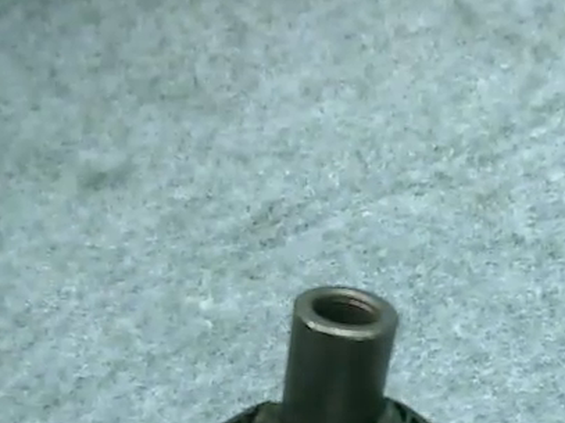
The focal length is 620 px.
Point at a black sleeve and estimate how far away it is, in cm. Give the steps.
Pixel: (338, 377)
Endpoints: (285, 384), (383, 396)
Size in the image = sqrt((383 - 285)**2 + (396 - 384)**2) = 99 px
Physical size ~ 1.8 cm
Depth = focal length * physical size / size in the image = 620 * 1.8 / 99 = 11.3 cm
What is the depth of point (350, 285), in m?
0.187
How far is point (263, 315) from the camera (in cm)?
18.6
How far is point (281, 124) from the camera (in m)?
0.197
